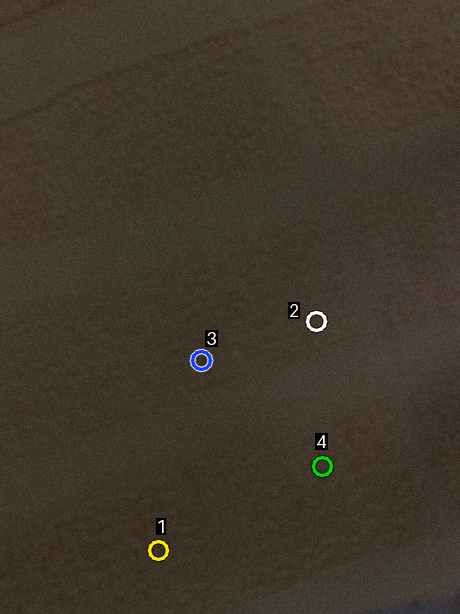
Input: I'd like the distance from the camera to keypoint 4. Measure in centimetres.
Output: 17.1 cm.
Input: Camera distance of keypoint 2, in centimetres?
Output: 17.4 cm.
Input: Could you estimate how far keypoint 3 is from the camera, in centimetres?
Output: 17.6 cm.
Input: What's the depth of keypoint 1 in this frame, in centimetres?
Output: 16.8 cm.
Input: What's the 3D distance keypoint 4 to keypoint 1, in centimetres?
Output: 4.1 cm.
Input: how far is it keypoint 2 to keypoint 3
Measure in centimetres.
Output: 2.9 cm.
